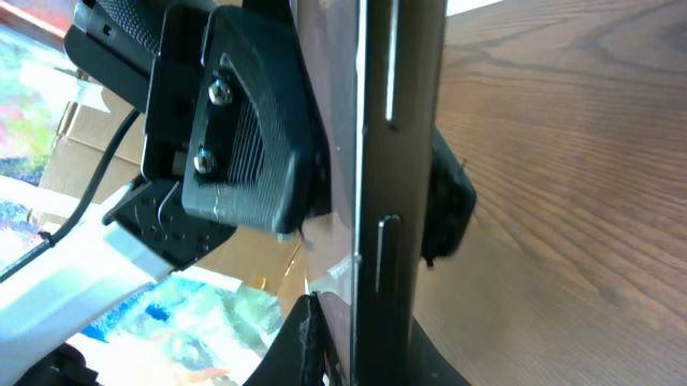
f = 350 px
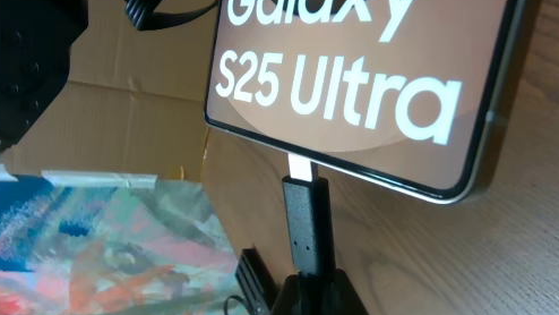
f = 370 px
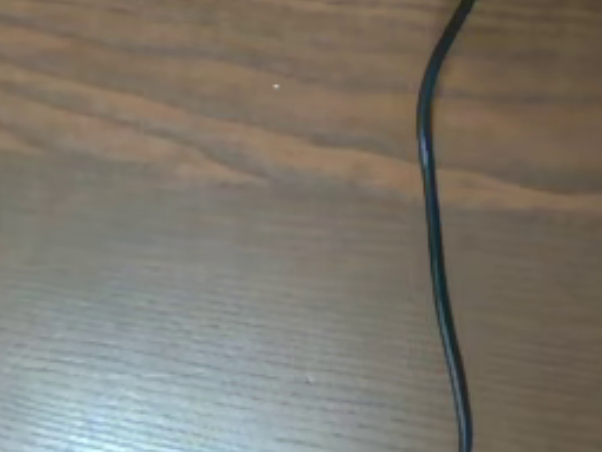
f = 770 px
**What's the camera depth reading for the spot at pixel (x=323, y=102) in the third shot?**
33.5 cm

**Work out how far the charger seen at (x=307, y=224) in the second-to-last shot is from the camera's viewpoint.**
9.0 cm

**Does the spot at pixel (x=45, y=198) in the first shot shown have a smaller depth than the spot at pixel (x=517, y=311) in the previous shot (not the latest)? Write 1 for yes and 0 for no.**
0

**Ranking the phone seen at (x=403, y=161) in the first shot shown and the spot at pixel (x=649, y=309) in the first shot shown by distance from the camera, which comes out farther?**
The spot at pixel (x=649, y=309) in the first shot shown

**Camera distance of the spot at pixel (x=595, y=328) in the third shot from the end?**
28.6 cm

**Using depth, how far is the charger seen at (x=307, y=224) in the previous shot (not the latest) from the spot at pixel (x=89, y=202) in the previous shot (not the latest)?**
91.1 cm

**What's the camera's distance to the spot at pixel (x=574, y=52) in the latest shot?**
33.0 cm

